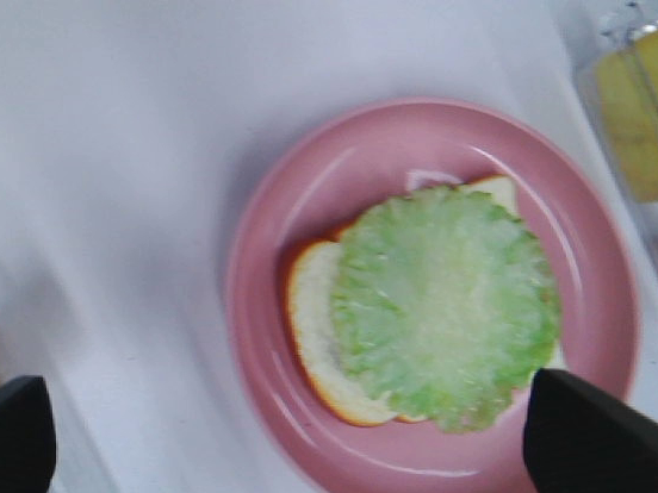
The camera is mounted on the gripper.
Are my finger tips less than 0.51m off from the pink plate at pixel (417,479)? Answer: Yes.
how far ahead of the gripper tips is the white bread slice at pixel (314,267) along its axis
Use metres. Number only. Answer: 0.159
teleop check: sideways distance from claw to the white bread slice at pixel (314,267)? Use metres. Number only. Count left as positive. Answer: -0.014
